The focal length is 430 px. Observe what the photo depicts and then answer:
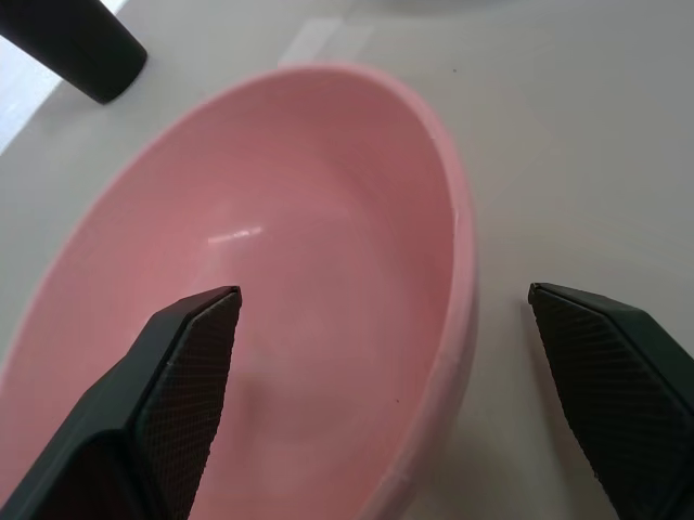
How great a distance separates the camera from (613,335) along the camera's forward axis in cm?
7.1

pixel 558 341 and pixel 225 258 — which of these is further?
pixel 225 258

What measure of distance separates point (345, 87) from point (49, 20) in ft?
1.076

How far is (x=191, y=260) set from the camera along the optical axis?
0.568 ft

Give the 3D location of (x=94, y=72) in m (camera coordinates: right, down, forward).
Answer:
(-0.211, -0.160, 0.354)

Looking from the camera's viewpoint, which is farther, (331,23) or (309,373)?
(331,23)

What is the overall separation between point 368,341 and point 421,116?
2.57 inches

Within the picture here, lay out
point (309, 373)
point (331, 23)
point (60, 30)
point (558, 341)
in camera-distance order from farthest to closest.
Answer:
point (60, 30)
point (331, 23)
point (309, 373)
point (558, 341)

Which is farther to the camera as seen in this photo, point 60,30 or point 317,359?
point 60,30

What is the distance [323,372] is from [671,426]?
0.087 m

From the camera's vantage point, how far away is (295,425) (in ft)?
0.407

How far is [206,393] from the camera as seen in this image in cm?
7.9

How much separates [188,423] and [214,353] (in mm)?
17

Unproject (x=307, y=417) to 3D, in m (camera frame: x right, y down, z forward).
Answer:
(-0.012, 0.045, 0.124)

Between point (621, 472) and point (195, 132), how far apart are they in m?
0.154

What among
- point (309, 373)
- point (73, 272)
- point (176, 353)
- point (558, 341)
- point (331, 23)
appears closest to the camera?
point (176, 353)

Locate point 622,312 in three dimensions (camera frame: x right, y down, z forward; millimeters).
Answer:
(48, 9, 74)

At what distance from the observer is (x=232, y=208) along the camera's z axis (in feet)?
0.556

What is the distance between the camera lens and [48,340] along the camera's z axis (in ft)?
0.494

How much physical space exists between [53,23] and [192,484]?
0.380 metres

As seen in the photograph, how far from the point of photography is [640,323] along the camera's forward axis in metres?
0.071

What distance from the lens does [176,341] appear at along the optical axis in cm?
7.0

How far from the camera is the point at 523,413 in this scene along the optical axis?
0.325ft
